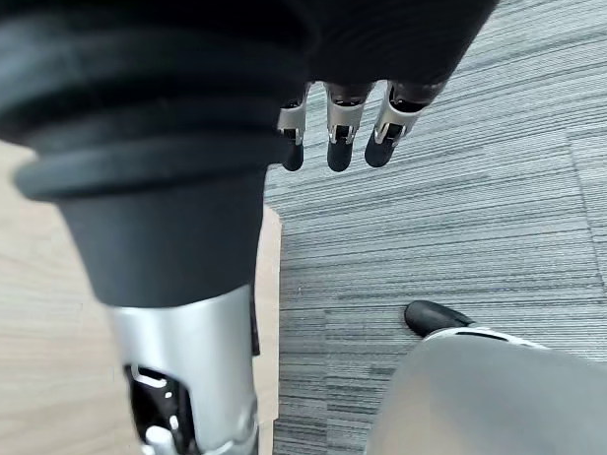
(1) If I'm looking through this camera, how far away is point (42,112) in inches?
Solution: 1.8 inches or so.
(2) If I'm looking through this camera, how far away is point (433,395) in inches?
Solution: 7.0 inches or so.
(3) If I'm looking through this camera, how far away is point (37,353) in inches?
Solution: 9.4 inches or so.
